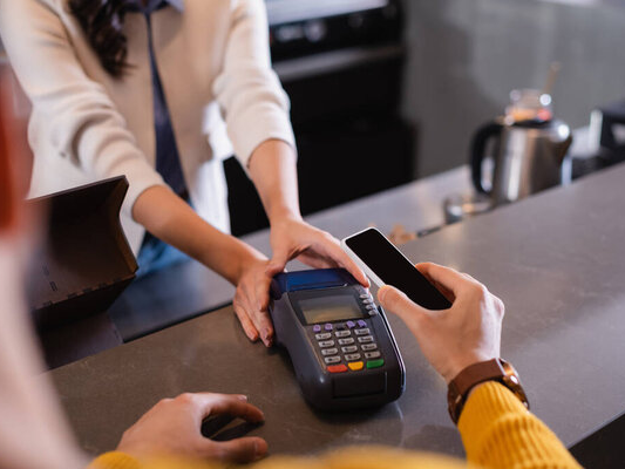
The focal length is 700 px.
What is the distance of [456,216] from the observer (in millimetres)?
1512

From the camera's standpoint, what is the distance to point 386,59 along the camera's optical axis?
11.3 feet

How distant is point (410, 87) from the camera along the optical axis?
3.55 m

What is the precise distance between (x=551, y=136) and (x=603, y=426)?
88 cm

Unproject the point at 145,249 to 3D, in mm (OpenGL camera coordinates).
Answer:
(-334, -29, -1397)

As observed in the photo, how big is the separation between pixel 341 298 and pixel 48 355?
385mm

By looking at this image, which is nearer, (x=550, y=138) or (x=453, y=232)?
(x=453, y=232)

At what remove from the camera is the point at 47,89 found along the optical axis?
1.17 m

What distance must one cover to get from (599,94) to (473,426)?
2.41 meters

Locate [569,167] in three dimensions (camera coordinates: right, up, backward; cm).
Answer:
(55, 15, -150)

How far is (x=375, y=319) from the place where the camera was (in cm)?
76

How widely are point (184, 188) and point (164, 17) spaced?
347 millimetres

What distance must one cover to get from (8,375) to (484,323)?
1.54 ft

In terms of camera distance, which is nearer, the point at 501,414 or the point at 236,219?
the point at 501,414

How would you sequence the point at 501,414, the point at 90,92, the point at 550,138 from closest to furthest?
the point at 501,414
the point at 90,92
the point at 550,138

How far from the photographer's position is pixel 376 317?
2.50 feet

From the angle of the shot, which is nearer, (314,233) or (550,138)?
(314,233)

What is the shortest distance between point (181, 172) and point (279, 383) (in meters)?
0.79

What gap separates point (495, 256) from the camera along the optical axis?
3.43 feet

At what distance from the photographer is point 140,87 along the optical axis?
1330mm

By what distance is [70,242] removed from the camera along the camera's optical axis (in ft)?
3.00

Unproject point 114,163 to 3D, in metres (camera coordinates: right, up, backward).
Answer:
(-0.33, 0.12, -1.15)

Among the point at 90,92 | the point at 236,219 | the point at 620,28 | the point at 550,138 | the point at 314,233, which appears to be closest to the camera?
the point at 314,233
